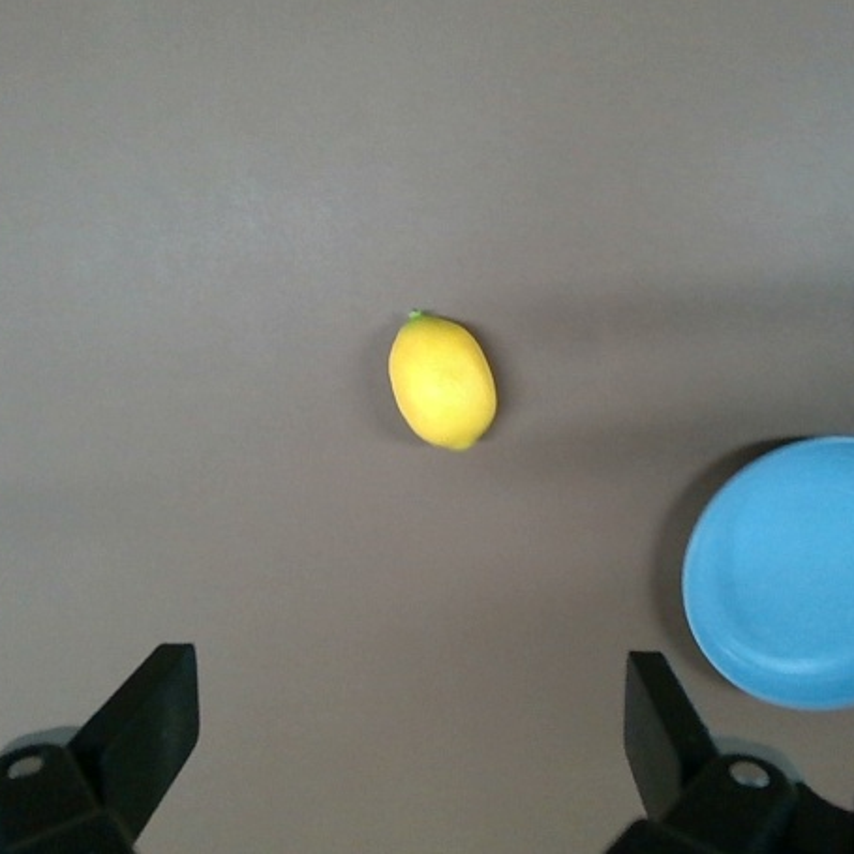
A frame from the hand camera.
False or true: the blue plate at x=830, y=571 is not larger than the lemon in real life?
false
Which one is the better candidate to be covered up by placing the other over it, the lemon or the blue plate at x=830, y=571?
the lemon
